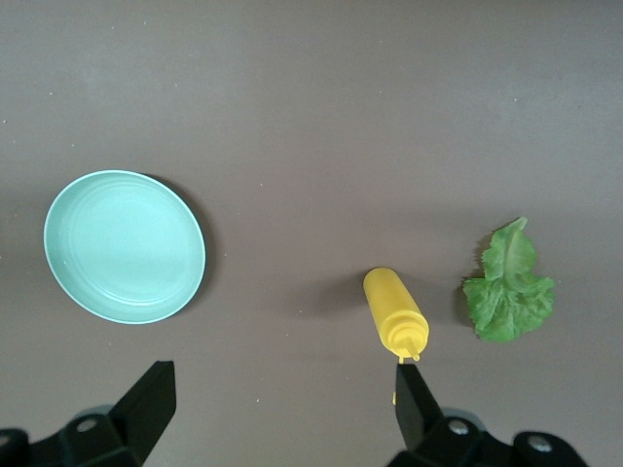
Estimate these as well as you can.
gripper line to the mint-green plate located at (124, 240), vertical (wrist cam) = 16mm up
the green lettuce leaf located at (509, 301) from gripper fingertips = 424mm
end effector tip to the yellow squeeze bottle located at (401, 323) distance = 212mm
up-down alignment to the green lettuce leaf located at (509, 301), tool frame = 65mm down
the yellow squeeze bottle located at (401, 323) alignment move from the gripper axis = 95mm right / 45mm down
